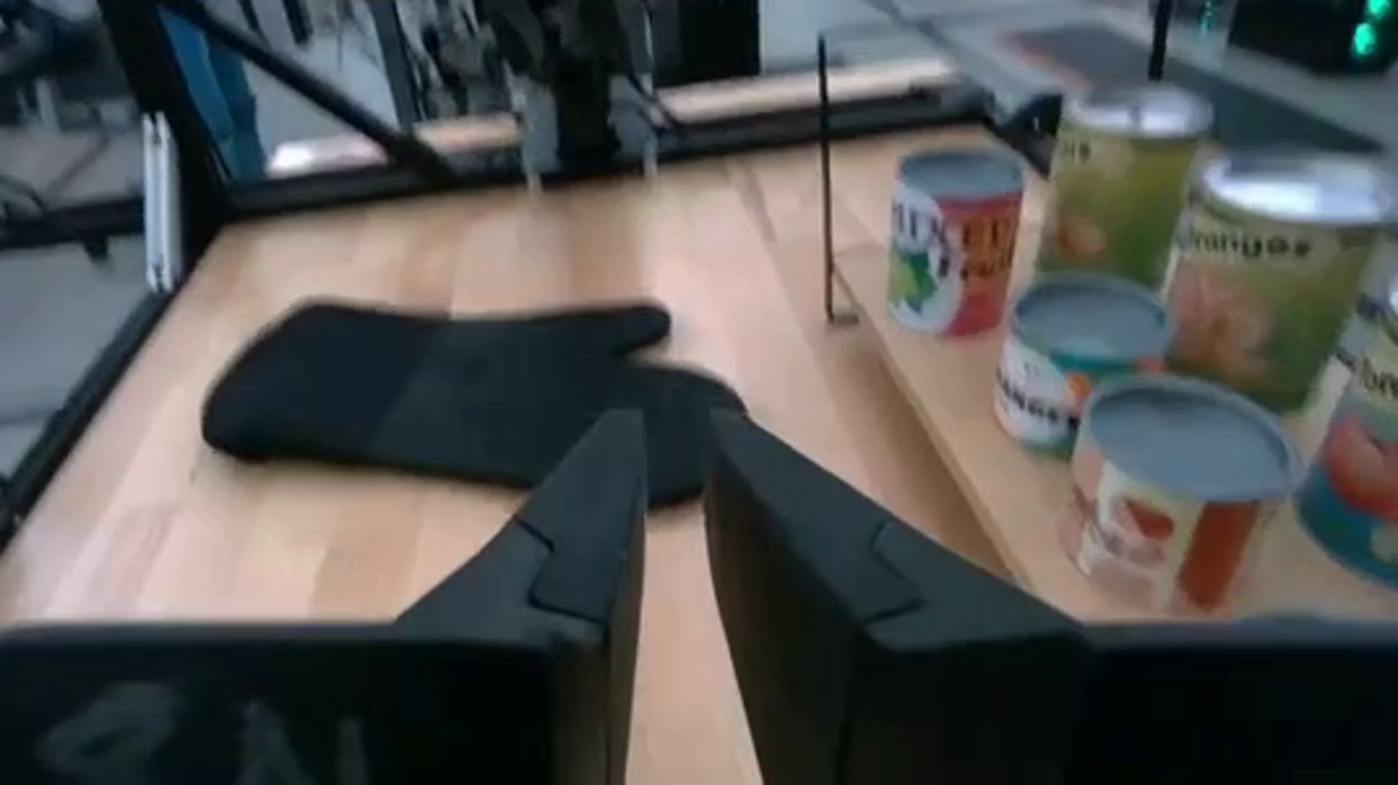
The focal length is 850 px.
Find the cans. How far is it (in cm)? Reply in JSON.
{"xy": [1128, 342], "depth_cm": 34.6}
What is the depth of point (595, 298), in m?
0.611
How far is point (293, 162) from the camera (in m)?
0.878
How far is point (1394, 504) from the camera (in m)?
0.283
